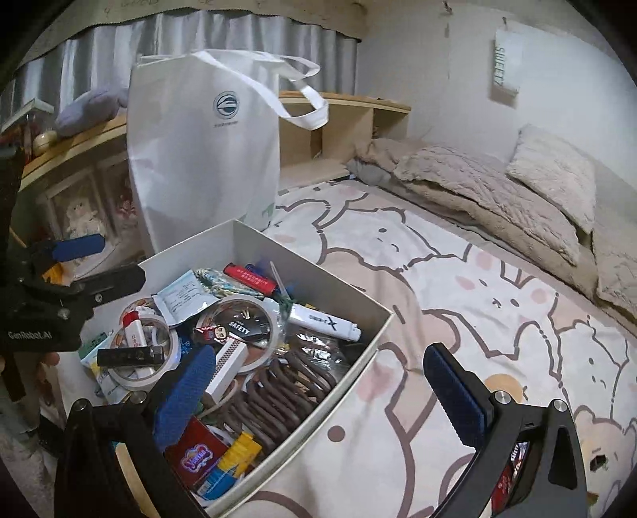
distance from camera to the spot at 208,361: 3.8 in.
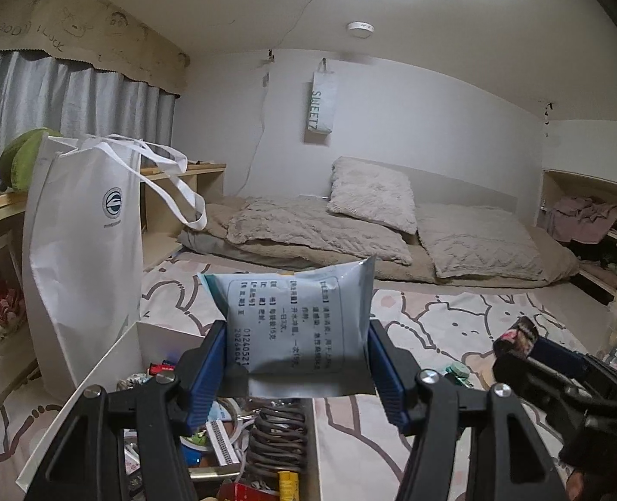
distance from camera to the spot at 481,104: 42.7 in.
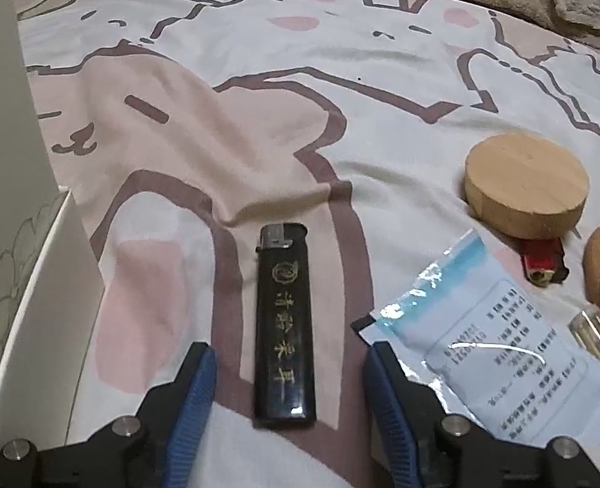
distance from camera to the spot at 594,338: 4.9 in.
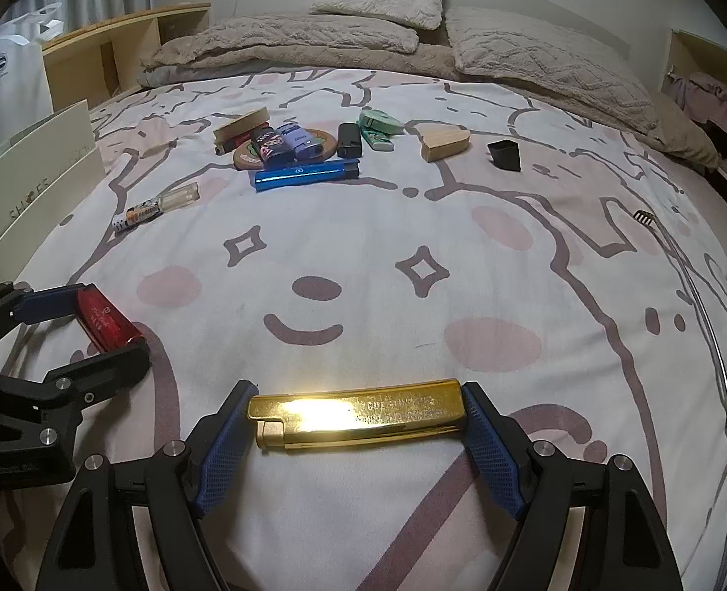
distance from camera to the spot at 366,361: 4.7 in.
